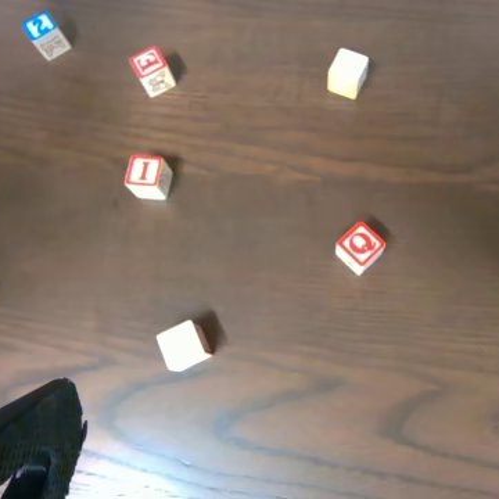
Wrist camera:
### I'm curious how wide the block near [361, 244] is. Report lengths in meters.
About 0.036 meters.

